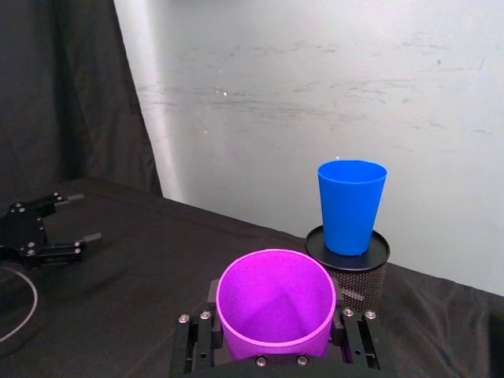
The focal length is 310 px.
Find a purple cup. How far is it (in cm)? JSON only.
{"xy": [276, 293], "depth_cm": 16.6}
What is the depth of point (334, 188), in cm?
27.6
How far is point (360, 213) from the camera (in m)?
0.277
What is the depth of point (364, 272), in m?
0.282
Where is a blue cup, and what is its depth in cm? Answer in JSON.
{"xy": [350, 184], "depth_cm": 26.6}
